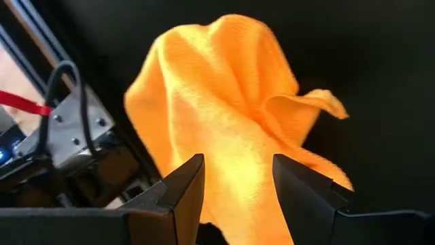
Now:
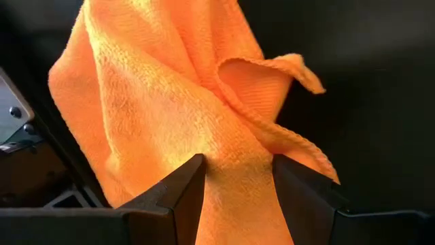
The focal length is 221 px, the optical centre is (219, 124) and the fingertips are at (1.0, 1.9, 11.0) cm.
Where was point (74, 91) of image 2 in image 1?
[146, 108]
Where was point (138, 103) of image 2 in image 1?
[200, 126]
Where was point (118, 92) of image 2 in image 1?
[185, 116]
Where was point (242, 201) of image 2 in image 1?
[273, 209]
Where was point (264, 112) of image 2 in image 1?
[297, 138]
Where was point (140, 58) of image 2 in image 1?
[205, 97]
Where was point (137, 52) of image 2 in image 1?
[203, 93]
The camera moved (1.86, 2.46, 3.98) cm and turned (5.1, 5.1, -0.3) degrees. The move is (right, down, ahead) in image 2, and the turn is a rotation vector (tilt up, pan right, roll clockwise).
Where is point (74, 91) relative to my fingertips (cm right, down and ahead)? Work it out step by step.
Same point in image 1: (146, 108)
Lens distortion: small
Without the rotation = (146, 108) rotated by (-5.1, -5.1, 0.3) degrees = (124, 127)
Disparity in x = 124 - 74 = 50 px
Pixels from centre = 124 - 219 = -95 px
Depth = (focal length * move right - pixels from centre * move ahead) / disparity = (221 * 1.86 - (-95) * 3.98) / 50 = (411.06 - (-378.1)) / 50 = 789.16 / 50 = 15.8 cm
Right of the camera = (x - centre x) * depth / focal length = (74 - 219) * 15.8 / 221 = -10.4 cm
Down from the camera = (y - centre y) * depth / focal length = (91 - 124) * 15.8 / 221 = -2.4 cm
Offset = (right, down, depth) - fingertips = (-10.4, -2.4, 15.8) - (1.0, 1.9, 11.0) = (-11.4, -4.3, 4.8) cm
Would the fingertips close on that exact spot? no
